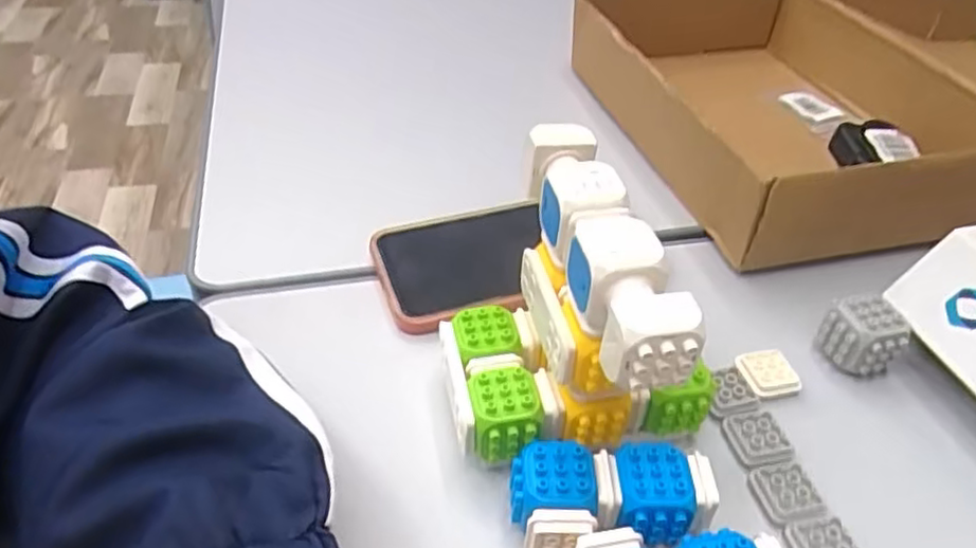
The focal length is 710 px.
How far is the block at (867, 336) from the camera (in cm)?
37.7
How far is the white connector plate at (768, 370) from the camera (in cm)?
37.1
